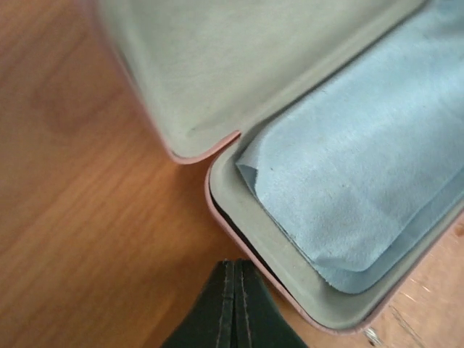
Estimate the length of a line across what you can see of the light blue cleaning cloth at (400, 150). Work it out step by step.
True size ≈ 6.6 cm
Opposite edges: (338, 73), (449, 209)
Size in the image = √((449 − 338)² + (209 − 73)²) = 176 px
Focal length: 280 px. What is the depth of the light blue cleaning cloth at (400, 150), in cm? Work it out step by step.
Distance = focal length × true size / size in the image = 280 × 6.6 / 176 = 10.5 cm
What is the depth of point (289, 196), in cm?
9.9
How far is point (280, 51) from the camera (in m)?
0.111
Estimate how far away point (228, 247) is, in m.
0.101
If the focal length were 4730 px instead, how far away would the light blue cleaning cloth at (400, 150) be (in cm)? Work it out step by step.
Distance = focal length × true size / size in the image = 4730 × 6.6 / 176 = 177.4 cm
